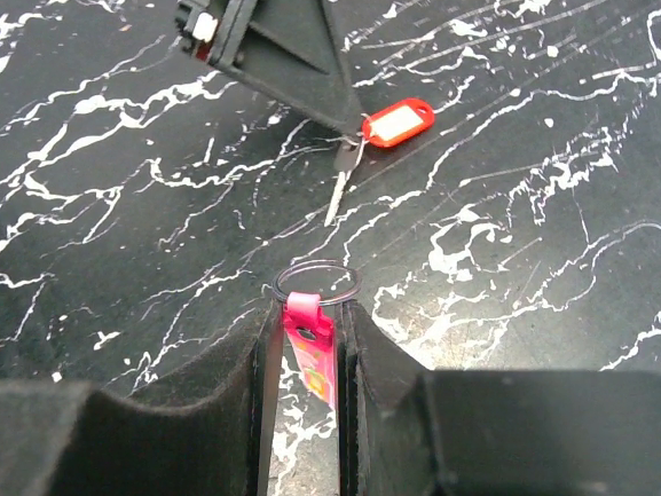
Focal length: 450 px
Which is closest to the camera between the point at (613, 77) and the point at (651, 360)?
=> point at (651, 360)
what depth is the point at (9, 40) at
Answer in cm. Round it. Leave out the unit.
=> 33
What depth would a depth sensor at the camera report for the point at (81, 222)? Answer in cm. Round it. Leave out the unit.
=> 28
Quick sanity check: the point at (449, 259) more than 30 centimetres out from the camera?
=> no
